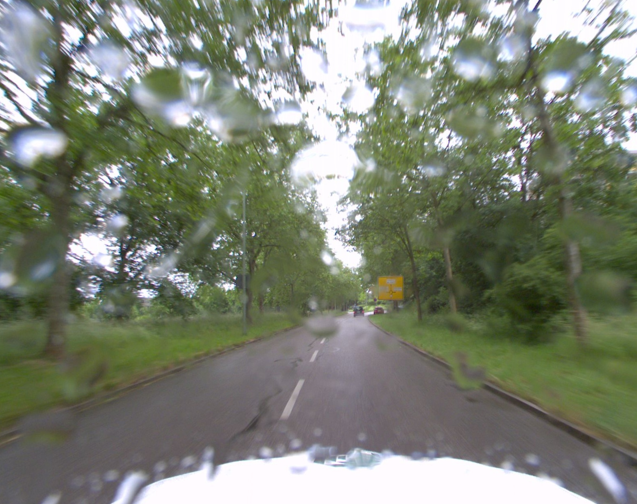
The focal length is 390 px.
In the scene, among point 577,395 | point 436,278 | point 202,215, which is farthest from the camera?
point 436,278

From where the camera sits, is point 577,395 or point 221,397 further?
point 221,397

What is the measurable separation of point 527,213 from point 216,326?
63.1 feet

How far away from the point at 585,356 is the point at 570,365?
110cm

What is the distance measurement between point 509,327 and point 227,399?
1080 cm

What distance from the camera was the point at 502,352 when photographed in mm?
10064

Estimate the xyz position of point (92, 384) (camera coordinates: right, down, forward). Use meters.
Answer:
(-4.18, 2.46, 7.34)

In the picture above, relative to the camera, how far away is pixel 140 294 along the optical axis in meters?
18.4

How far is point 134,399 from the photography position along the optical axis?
7230 mm

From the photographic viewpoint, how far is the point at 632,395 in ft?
16.4

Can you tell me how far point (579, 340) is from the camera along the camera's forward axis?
26.3ft

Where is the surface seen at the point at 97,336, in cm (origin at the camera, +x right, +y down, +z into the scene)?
(-740, 284, 1352)

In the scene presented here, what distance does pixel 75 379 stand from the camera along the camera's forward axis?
8086 mm

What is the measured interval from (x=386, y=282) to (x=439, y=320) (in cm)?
1939

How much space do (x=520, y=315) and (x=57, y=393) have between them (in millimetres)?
14886

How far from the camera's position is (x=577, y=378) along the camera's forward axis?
6.13 metres

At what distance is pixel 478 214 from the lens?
19.0 meters

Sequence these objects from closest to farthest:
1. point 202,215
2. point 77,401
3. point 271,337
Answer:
point 77,401
point 202,215
point 271,337

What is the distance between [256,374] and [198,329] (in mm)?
13515

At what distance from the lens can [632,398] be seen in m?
4.79

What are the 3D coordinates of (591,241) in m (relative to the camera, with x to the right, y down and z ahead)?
(9.27, -0.34, 12.97)

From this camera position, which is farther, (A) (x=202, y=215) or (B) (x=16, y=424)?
(A) (x=202, y=215)
